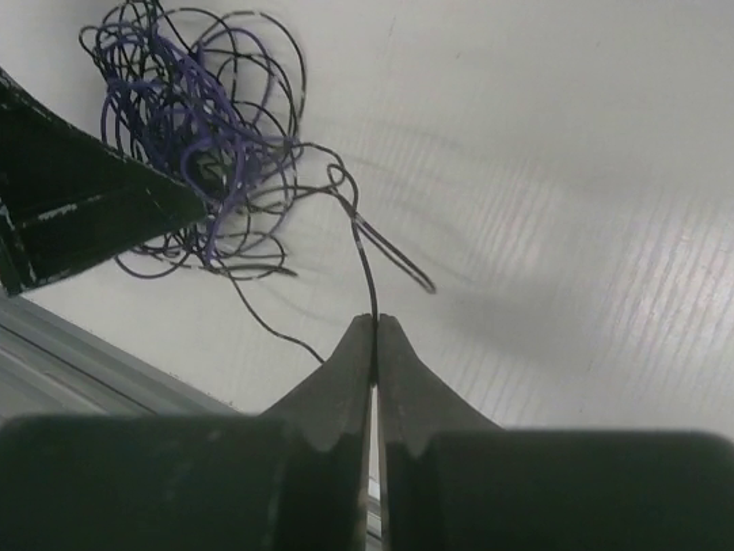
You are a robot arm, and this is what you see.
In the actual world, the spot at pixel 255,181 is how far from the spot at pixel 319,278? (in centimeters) 5.9 centimeters
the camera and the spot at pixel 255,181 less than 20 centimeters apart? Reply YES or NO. NO
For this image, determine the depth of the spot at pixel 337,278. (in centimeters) 25.8 centimeters
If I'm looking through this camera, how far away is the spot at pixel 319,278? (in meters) 0.261 meters
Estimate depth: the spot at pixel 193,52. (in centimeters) 27.8 centimeters
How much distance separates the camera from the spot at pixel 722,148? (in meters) 0.203 meters
